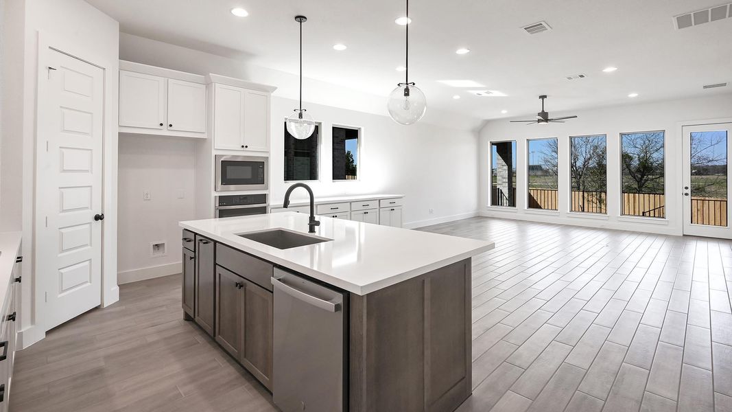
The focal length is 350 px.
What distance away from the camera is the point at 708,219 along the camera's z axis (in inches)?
282

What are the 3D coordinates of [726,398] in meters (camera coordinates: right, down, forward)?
(2.01, 1.07, 1.97)

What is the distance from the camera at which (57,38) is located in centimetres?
277

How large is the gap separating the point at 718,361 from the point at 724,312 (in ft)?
3.97

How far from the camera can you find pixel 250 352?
6.82 feet

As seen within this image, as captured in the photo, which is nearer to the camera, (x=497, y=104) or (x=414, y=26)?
(x=414, y=26)

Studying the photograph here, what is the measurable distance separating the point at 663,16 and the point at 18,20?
219 inches

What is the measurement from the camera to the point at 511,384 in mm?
2125

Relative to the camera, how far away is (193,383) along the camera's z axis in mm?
2135

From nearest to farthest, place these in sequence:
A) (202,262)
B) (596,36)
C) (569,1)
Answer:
(202,262)
(569,1)
(596,36)

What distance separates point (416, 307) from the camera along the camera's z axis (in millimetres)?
1620

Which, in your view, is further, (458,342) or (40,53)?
(40,53)

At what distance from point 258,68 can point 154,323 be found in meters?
3.48

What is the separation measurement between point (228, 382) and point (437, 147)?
7.69 m

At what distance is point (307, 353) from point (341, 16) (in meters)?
3.15

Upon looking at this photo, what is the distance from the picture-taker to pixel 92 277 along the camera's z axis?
3.25 m

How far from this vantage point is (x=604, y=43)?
420 cm

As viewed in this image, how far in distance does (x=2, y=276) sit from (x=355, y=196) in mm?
5070

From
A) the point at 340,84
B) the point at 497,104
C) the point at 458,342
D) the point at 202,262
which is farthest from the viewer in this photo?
the point at 497,104

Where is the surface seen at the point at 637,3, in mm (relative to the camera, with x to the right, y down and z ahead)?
(2462, -1837, 3211)

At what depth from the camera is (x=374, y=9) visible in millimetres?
3334

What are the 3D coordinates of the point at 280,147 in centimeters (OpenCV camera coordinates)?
(-136, -93, 560)

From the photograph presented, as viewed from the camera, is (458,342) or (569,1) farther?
(569,1)
